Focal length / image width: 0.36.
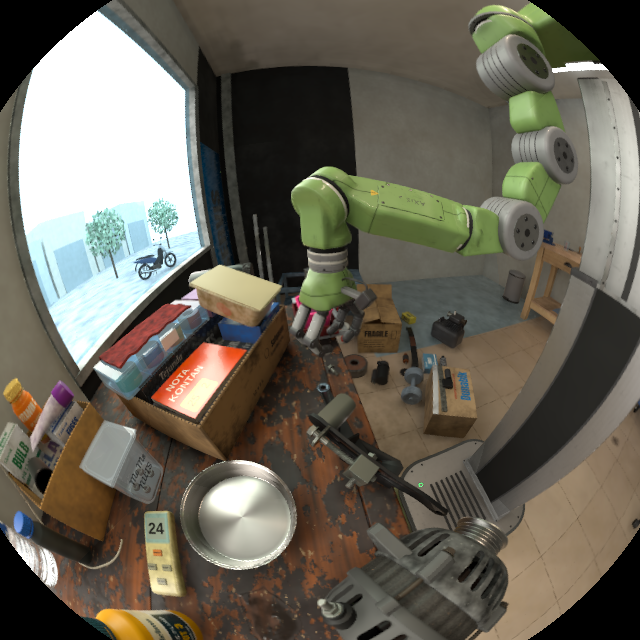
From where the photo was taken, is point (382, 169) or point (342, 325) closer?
point (342, 325)

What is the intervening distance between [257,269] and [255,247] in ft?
0.83

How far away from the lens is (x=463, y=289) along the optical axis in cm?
253.4

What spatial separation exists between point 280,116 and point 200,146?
0.99m

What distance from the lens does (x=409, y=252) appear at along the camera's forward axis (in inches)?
104.26

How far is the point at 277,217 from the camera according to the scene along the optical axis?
7.278ft

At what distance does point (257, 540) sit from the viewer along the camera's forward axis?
17.8cm

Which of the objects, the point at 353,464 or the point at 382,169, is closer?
the point at 353,464

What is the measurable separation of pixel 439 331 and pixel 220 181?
241.7 cm

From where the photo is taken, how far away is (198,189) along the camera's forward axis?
4.303 feet

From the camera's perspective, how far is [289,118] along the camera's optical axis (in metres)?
1.69

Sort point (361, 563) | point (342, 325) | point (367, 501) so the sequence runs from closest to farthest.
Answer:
point (361, 563)
point (367, 501)
point (342, 325)

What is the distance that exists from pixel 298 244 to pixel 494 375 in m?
2.22

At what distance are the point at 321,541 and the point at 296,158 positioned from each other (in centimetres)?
259.5

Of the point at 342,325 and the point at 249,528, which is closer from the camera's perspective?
the point at 249,528

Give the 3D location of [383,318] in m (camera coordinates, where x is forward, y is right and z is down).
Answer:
(1.552, 0.440, -0.010)

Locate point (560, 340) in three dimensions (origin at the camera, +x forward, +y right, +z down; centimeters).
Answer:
(30.0, 52.0, 4.4)

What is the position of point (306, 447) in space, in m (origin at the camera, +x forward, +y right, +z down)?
(0.313, -0.021, 0.194)

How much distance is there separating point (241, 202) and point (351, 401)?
2.38 metres

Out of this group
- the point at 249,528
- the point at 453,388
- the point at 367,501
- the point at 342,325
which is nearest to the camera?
the point at 249,528

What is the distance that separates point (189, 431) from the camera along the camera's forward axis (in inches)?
10.14

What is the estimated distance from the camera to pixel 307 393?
41.0 cm

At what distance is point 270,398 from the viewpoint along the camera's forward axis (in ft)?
1.32
